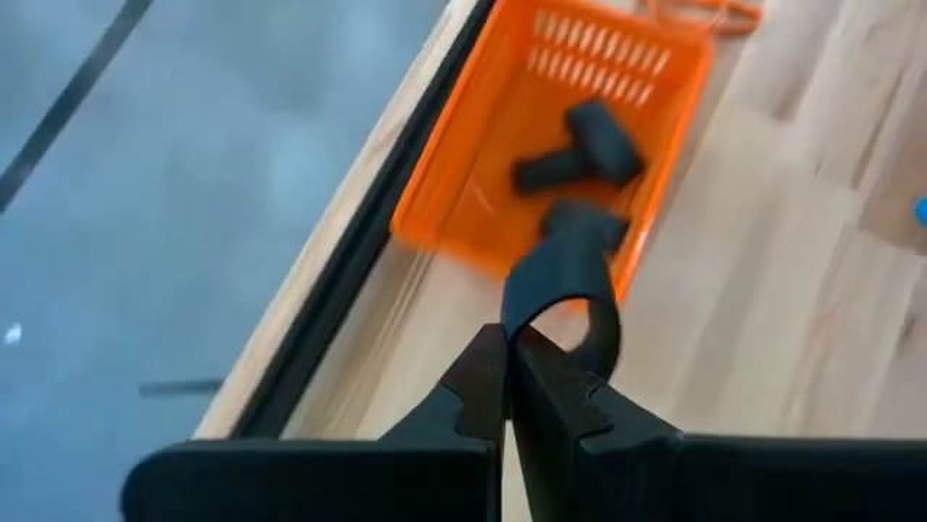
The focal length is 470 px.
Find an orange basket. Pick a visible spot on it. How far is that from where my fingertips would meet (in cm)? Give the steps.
Where the fingertips would meet: at (510, 347), depth ≈ 11.0 cm
Orange basket: at (565, 51), depth ≈ 26.7 cm
Forward = object depth - fingertip depth = 26.7 - 11.0 = 15.7 cm
Right of the fingertips ≈ 4.7 cm
Down from the fingertips ≈ -14.1 cm
Straight-line distance = sqrt(forward^2 + right^2 + down^2) = sqrt(15.7^2 + 4.7^2 + (-14.1)^2) = 21.6 cm
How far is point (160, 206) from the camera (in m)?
1.02
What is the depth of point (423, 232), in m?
0.22
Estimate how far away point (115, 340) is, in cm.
95.8
